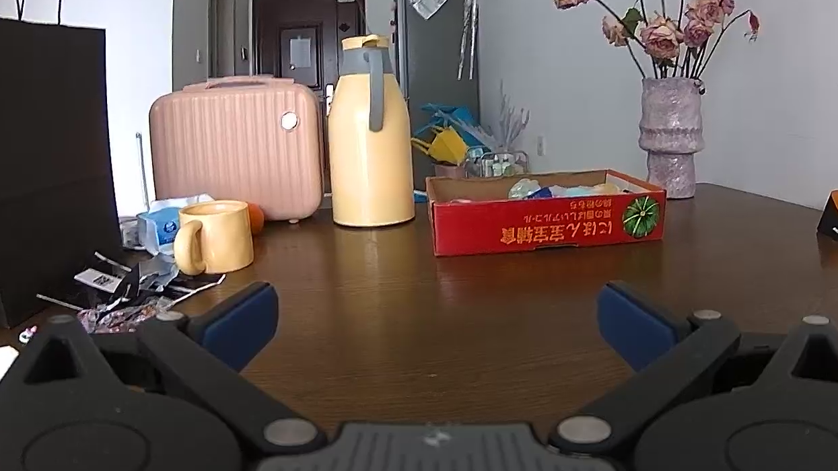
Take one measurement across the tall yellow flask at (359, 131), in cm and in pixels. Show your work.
Real size ≈ 13.4 cm
Opposite edges: (328, 133), (409, 128)
Size in pixels = √((409 − 328)² + (133 − 128)²) = 81 px
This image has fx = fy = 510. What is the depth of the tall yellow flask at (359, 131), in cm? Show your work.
Depth = focal length × real size ÷ size in pixels = 510 × 13.4 ÷ 81 = 84.4 cm
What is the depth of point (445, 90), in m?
3.51
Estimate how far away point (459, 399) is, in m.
0.32
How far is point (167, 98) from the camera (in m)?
0.76
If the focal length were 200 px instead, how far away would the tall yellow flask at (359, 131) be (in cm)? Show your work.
Depth = focal length × real size ÷ size in pixels = 200 × 13.4 ÷ 81 = 33.1 cm
